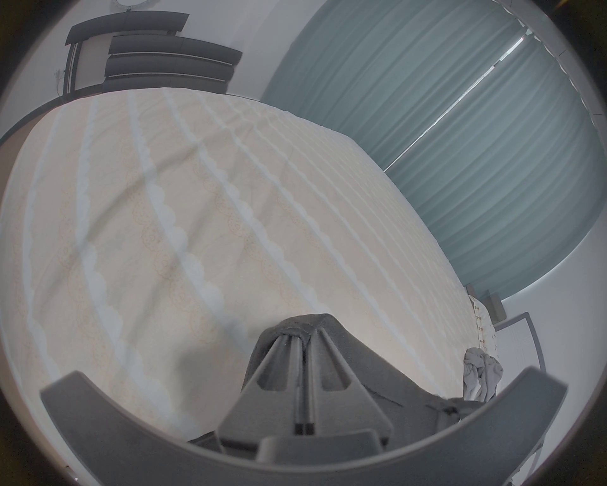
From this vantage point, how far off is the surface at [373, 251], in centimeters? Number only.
28.8
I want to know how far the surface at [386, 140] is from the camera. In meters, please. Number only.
1.093
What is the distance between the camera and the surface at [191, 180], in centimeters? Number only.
15.3
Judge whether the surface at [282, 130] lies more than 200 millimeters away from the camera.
Yep.
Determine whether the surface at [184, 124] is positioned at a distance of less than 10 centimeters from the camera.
Nope.
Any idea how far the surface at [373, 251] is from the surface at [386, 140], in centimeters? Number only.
128.1
